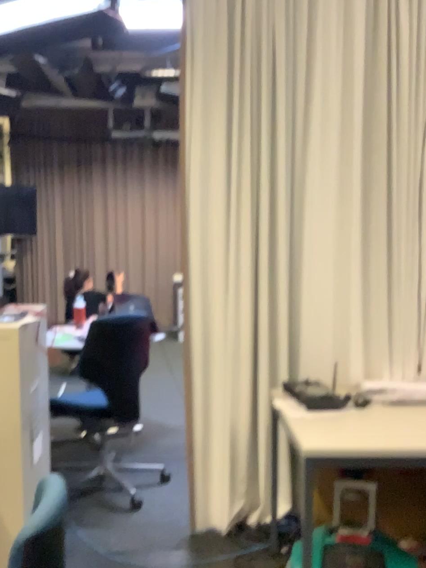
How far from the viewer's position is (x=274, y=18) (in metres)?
3.19

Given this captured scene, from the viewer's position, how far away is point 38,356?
9.26 feet

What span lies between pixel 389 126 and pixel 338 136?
222 mm

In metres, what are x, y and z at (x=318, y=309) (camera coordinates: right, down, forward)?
(0.49, 0.12, 3.37)

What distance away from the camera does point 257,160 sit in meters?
3.25

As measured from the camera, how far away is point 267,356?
3.34m

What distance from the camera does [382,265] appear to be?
10.9 feet

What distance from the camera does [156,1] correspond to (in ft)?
11.5

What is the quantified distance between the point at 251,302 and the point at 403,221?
30.2 inches

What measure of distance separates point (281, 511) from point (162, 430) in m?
1.60

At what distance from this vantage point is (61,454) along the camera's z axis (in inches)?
173

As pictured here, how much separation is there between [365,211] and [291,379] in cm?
84

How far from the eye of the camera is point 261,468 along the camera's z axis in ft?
11.1

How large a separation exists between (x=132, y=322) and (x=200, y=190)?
0.91 m

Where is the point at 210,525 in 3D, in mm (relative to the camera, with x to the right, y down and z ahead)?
(-11, 1126, 3364)

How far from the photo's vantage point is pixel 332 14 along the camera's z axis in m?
3.20

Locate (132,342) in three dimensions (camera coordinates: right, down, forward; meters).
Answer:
(-0.42, 0.31, 3.79)
